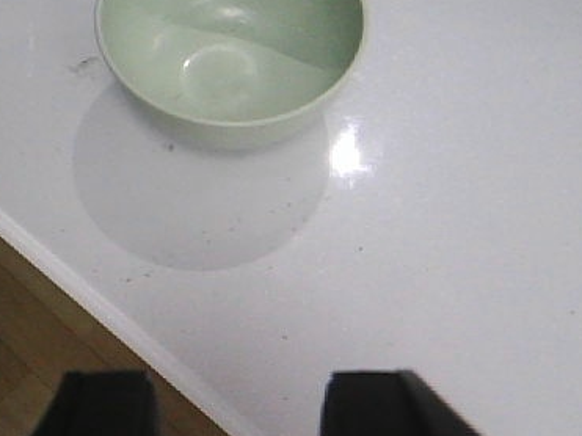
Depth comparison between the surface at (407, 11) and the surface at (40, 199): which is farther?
The surface at (407, 11)

